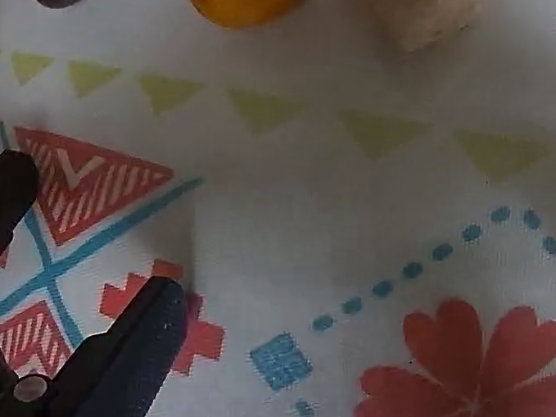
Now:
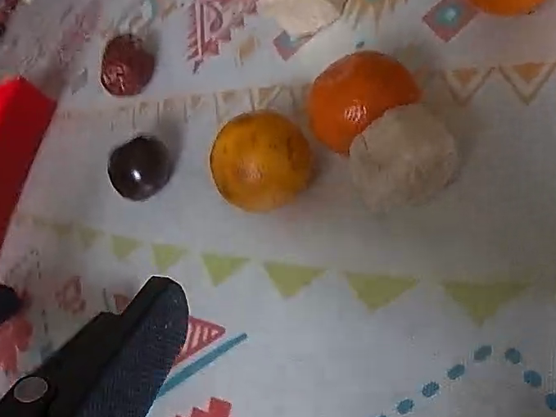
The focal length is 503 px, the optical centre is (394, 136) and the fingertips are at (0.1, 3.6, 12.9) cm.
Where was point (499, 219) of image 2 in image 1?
[521, 76]
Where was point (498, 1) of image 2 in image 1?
out of view
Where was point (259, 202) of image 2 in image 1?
[241, 16]
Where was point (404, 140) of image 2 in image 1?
out of view
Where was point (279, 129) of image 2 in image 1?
out of view
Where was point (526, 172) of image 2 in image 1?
[548, 34]
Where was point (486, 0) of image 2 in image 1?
out of view
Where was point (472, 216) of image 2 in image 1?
[492, 67]
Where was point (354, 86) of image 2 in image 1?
out of view
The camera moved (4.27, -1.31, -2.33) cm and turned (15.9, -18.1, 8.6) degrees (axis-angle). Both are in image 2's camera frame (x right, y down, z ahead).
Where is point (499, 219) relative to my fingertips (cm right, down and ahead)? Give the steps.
In image 1: (521, 76)
Lens distortion: small
Corrected for the turn = (521, 76) rotated by (-15.9, 18.1, -8.6) degrees = (710, 184)
Shift in x = 710 − 499 = 211 px
Pixels from centre = 710 − 394 = 316 px
Depth = (focal length × move right − pixels from centre × move ahead) ÷ shift = (503 × 4.27 − 316 × (-2.33)) ÷ 211 = (2147.81 − (-736.28)) ÷ 211 = 2884.09 ÷ 211 = 13.7 cm
Right of the camera = (x − centre x) × depth ÷ focal length = (499 − 394) × 13.7 ÷ 503 = 2.9 cm
Down from the camera = (y − centre y) × depth ÷ focal length = (219 − 136) × 13.7 ÷ 503 = 2.3 cm
Offset = (right, down, depth) − fingertips = (2.9, 2.3, 13.7) − (0.1, 3.6, 12.9) = (2.8, -1.3, 0.8) cm
Between the fingers? maybe
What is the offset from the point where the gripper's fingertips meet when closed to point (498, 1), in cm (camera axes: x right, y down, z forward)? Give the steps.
In image 1: out of view, so can't triangulate
Depth by eye ≈ 15.8 cm
Right of the camera ≈ 3.4 cm
Down from the camera ≈ -4.4 cm
Offset = (right, down, depth) − fingertips = (3.4, -4.4, 15.8) − (0.1, 3.6, 12.9) = (3.3, -8.0, 2.9) cm
Between the fingers? no
